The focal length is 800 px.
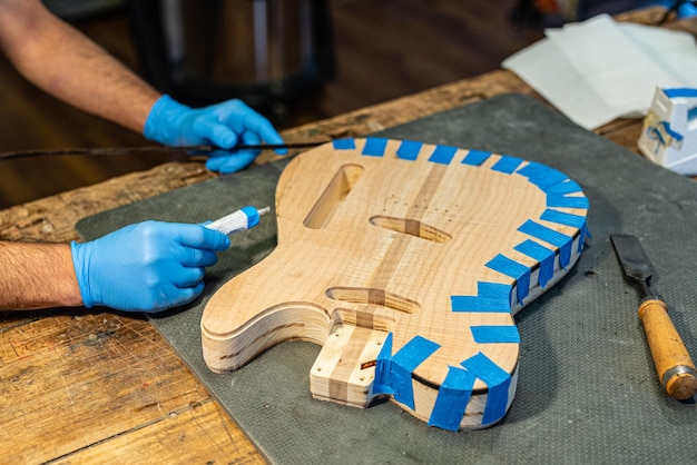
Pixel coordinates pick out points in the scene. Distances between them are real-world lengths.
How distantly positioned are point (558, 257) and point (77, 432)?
65 cm

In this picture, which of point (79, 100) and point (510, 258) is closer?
point (510, 258)

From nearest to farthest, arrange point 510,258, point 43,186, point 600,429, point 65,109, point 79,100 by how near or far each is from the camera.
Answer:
point 600,429
point 510,258
point 79,100
point 43,186
point 65,109

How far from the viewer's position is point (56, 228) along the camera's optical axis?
4.17 feet

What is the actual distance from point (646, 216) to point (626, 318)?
266 millimetres

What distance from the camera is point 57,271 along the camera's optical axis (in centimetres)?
107

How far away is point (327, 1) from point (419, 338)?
2.39 metres

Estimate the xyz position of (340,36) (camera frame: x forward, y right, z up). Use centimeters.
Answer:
(363, -4, 90)

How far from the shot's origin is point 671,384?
35.9 inches

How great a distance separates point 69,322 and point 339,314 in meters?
0.38

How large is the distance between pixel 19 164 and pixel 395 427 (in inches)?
86.0

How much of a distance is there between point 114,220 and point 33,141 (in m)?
1.81

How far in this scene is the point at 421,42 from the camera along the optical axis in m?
3.54

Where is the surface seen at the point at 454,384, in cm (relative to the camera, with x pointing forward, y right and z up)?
(86, 11, -16)

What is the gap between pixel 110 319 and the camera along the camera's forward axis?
108 centimetres

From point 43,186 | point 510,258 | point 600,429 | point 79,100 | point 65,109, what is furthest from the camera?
point 65,109

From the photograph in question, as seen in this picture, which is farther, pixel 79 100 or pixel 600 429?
pixel 79 100

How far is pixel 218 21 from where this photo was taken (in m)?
2.88

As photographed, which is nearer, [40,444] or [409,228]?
[40,444]

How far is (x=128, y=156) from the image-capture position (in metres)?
2.82

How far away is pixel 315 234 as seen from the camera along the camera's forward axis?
1.11m

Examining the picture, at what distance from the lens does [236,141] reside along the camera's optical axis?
1.41 metres

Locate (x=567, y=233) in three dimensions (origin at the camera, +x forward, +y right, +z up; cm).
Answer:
(109, 30, 0)
